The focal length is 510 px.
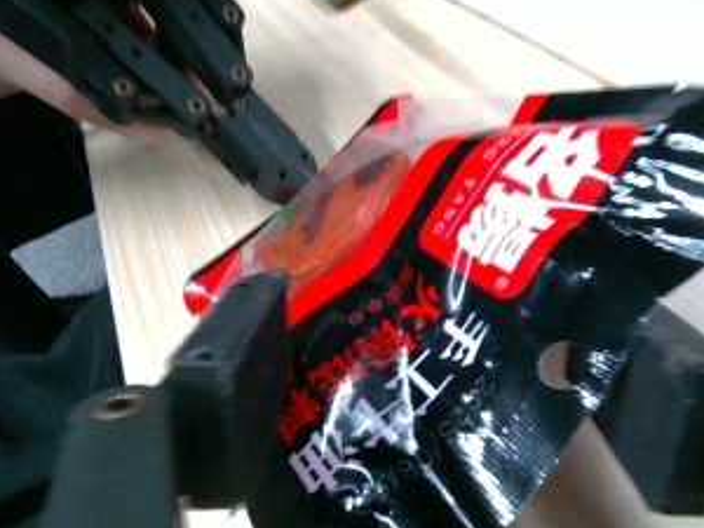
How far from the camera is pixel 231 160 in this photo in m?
0.188

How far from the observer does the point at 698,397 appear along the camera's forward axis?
0.204 feet

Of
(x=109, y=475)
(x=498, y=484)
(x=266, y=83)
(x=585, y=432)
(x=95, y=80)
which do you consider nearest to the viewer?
(x=109, y=475)

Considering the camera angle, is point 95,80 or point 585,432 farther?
point 95,80

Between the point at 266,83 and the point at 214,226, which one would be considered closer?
the point at 214,226

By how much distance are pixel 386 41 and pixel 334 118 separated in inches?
2.04

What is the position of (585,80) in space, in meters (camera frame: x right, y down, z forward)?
(0.083, -0.065, 0.177)

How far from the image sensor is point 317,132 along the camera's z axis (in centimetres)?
22.6

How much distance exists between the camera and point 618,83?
0.166 metres

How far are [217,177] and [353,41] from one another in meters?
0.097

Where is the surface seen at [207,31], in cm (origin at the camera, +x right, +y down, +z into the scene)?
(-4.9, -7.9, 17.6)

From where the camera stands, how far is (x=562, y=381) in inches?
3.09

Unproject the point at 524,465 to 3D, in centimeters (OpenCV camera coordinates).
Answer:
(3.1, 3.6, 8.9)

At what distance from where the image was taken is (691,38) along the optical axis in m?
0.163

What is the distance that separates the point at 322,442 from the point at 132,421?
0.122ft

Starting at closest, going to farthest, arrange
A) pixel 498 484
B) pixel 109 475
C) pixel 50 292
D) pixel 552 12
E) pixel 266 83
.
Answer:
pixel 109 475 < pixel 498 484 < pixel 552 12 < pixel 266 83 < pixel 50 292

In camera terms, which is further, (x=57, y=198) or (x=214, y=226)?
(x=57, y=198)

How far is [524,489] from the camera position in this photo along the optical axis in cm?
8.7

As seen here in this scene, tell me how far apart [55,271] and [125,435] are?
4.768 ft

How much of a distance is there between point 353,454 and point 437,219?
2.23 inches

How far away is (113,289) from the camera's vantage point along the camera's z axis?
0.225 meters

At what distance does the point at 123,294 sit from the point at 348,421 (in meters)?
0.150

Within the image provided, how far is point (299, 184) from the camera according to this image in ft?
0.609
